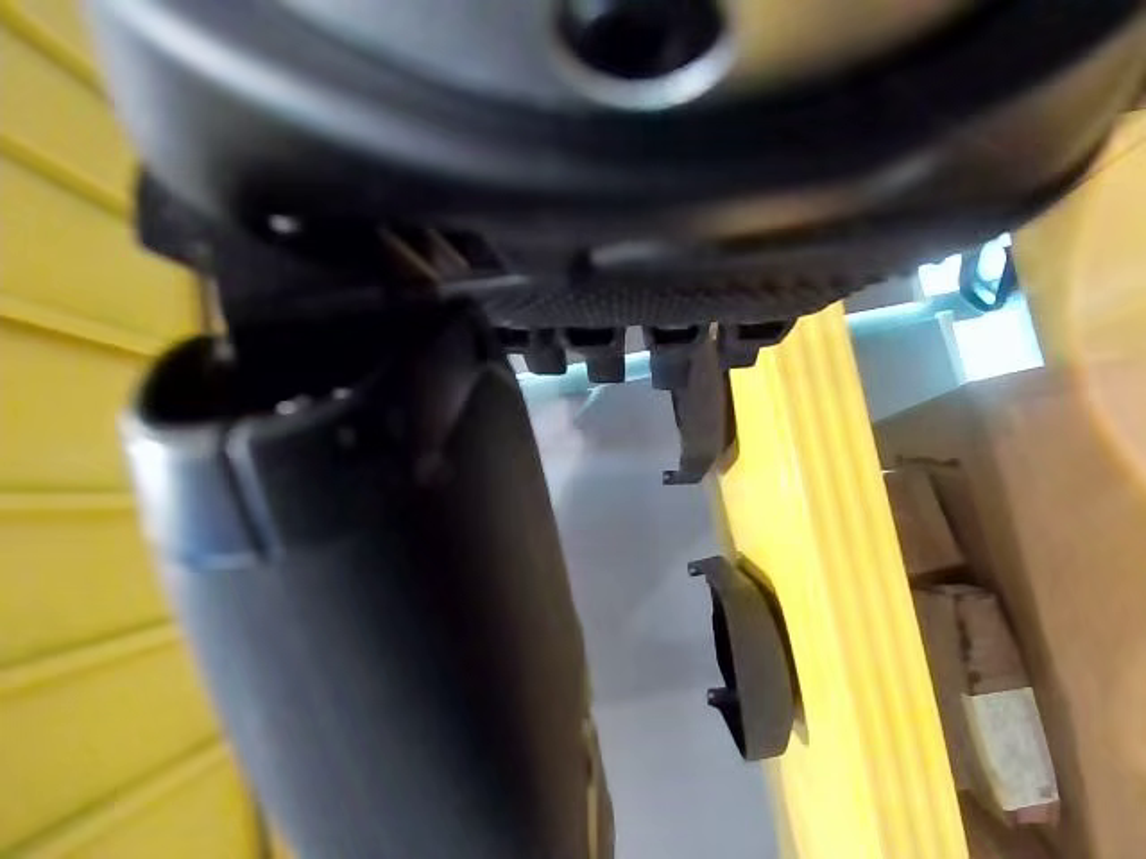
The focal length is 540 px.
(1) Dragging the brown cardboard box near (1035, 451) to the right in the image: toward the centre or away from the centre?
Solution: away from the centre
(2) Which side of the brown cardboard box near (1035, 451) do I nudge, right or left, so it ends up farther from the middle of the image?
Solution: left
